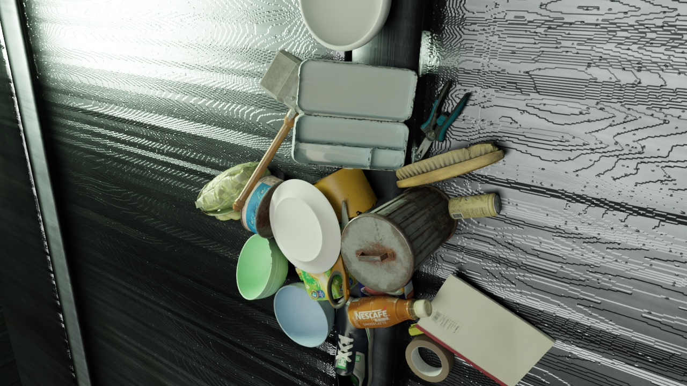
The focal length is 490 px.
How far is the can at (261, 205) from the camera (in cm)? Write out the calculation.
Edge pixels: (272, 174), (260, 236)
True size ≈ 13.3 cm
Size in pixels = sqrt((272 - 260)^2 + (236 - 174)^2) = 63 px
Depth = focal length * true size / size in pixels = 490 * 13.3 / 63 = 103.4 cm
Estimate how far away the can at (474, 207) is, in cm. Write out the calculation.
Edge pixels: (448, 209), (501, 203)
True size ≈ 9.1 cm
Size in pixels = sqrt((501 - 448)^2 + (209 - 203)^2) = 53 px
Depth = focal length * true size / size in pixels = 490 * 9.1 / 53 = 84.1 cm
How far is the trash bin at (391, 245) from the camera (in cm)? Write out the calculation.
Edge pixels: (343, 260), (448, 201)
True size ≈ 20.4 cm
Size in pixels = sqrt((448 - 343)^2 + (260 - 201)^2) = 120 px
Depth = focal length * true size / size in pixels = 490 * 20.4 / 120 = 83.3 cm
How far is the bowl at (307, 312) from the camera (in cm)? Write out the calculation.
Edge pixels: (274, 295), (328, 335)
True size ≈ 15.2 cm
Size in pixels = sqrt((328 - 274)^2 + (335 - 295)^2) = 67 px
Depth = focal length * true size / size in pixels = 490 * 15.2 / 67 = 111.2 cm
